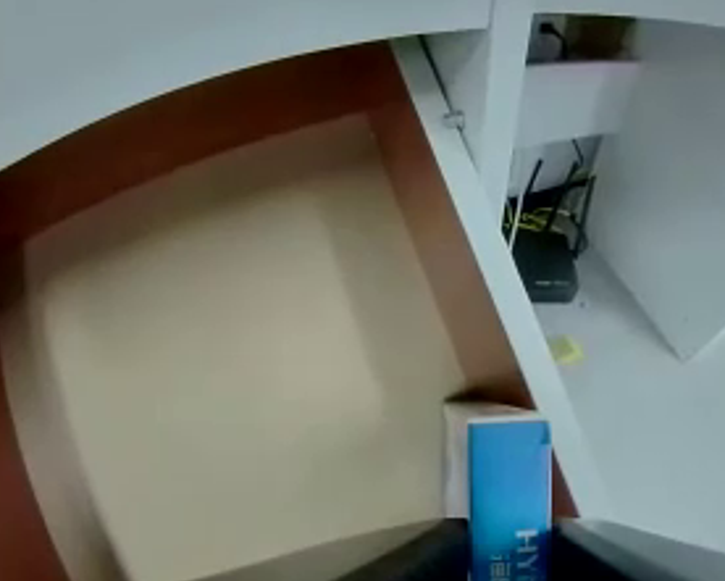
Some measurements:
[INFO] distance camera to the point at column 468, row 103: 13.9 centimetres.
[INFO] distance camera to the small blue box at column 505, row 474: 9.6 centimetres.
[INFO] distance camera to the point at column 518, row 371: 14.0 centimetres.
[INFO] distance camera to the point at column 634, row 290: 83.0 centimetres.
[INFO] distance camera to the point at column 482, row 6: 10.0 centimetres.
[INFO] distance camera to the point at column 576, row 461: 12.8 centimetres.
